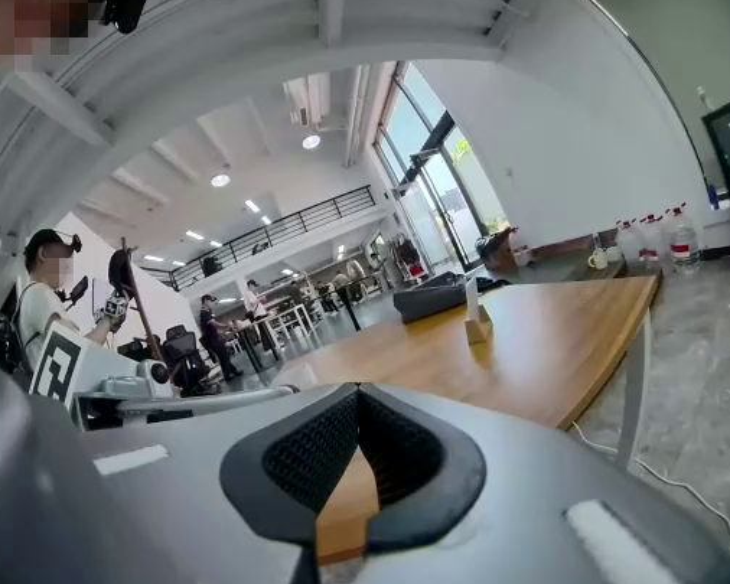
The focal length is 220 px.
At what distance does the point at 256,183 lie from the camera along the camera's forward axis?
5.09 metres

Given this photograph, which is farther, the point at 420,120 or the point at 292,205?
the point at 292,205

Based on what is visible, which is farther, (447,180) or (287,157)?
(287,157)

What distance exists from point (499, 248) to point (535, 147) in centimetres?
141.0

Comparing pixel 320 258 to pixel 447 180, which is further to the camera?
pixel 320 258

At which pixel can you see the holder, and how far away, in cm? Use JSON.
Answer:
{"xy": [478, 329], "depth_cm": 47.6}

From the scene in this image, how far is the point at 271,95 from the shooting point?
128.89 inches

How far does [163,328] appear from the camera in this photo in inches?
114.81

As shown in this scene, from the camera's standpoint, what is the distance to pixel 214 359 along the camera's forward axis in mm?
3588

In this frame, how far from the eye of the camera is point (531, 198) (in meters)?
2.18

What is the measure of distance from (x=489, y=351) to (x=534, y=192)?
2784 millimetres

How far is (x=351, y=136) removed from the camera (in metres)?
4.95

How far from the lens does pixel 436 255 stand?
16.567 feet

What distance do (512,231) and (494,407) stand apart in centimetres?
312.5

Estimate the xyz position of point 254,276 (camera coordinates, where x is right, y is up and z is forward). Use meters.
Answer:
(-2.935, 0.392, 5.413)

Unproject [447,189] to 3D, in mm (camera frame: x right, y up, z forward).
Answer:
(1583, 1914, 3722)

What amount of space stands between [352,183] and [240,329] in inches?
187.94

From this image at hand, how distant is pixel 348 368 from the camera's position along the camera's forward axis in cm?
69.0
